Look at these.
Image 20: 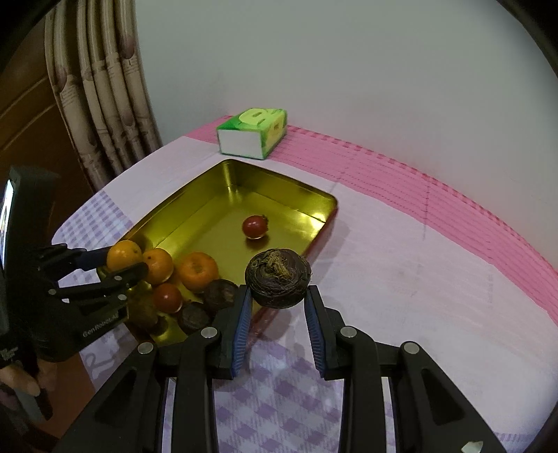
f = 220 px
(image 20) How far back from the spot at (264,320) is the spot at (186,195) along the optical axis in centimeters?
9.2 cm
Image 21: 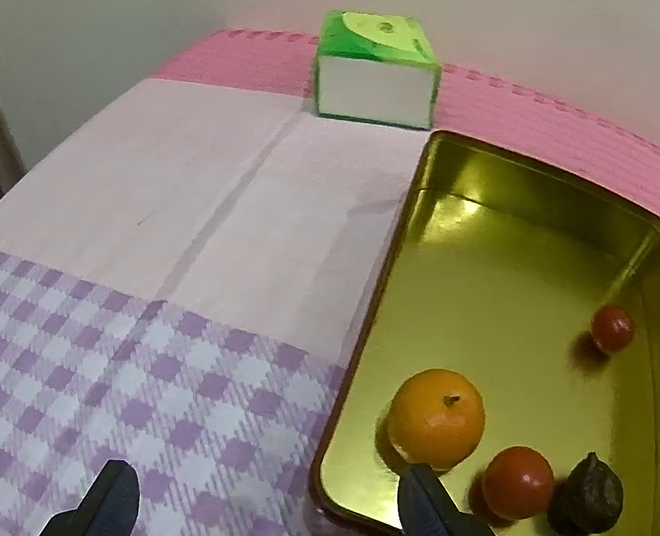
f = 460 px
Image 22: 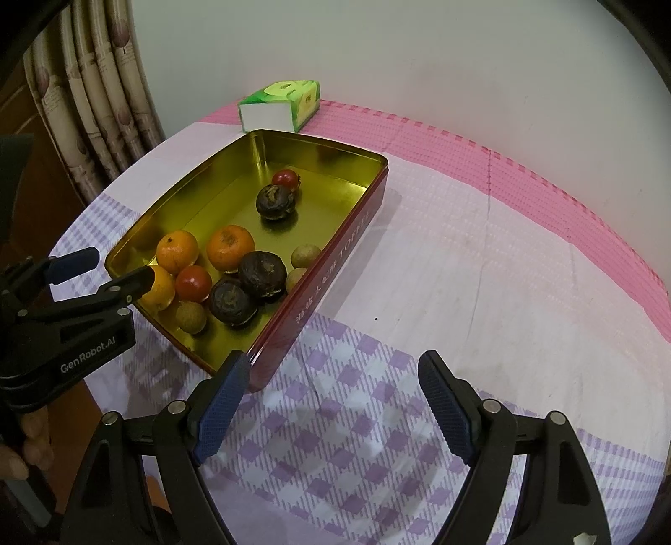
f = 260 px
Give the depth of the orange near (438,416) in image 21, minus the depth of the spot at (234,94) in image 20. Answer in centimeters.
-33.5 cm
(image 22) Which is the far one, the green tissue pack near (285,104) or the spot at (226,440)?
the green tissue pack near (285,104)
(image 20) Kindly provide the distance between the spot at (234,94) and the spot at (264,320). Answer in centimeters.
58.8 cm
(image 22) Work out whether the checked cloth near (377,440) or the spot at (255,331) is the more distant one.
the spot at (255,331)
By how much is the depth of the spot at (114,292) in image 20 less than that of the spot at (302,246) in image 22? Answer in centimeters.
7.5 cm
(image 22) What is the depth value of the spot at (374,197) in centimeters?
21.8 cm
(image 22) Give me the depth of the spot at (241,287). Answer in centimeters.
18.3 cm
